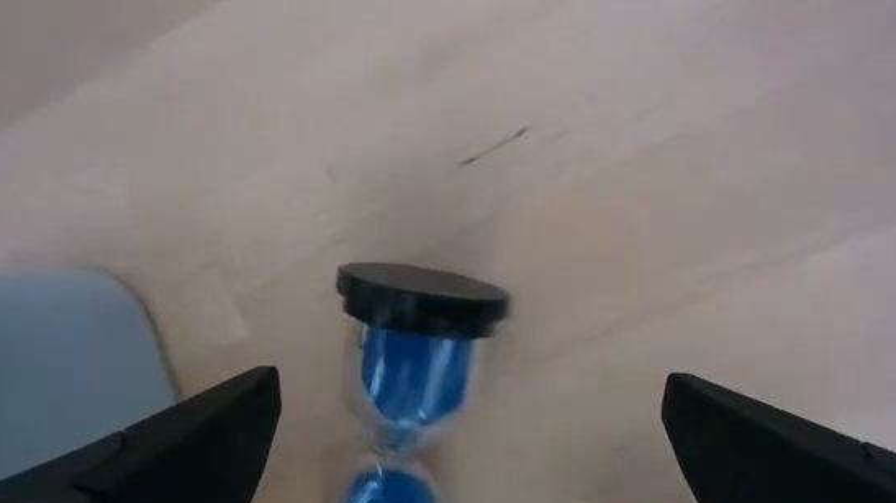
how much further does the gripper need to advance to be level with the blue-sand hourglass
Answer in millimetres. 21
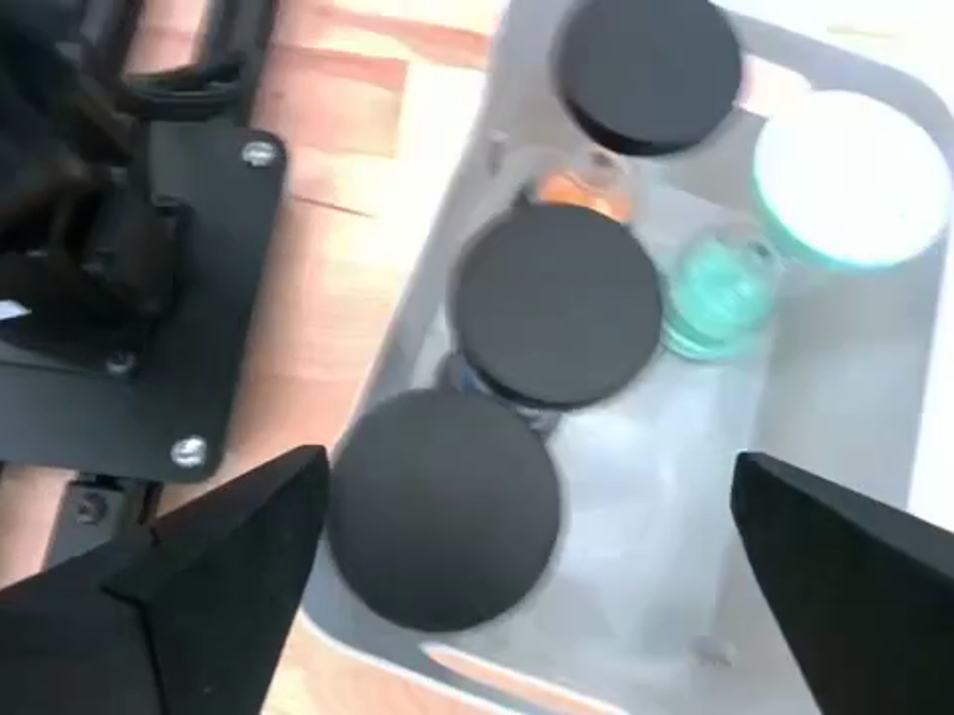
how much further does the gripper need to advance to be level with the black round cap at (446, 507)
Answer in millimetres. 11
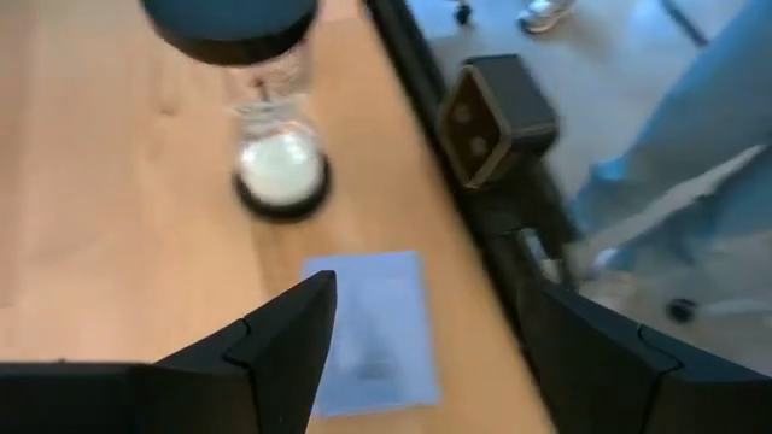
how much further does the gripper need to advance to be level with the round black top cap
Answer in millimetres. 10
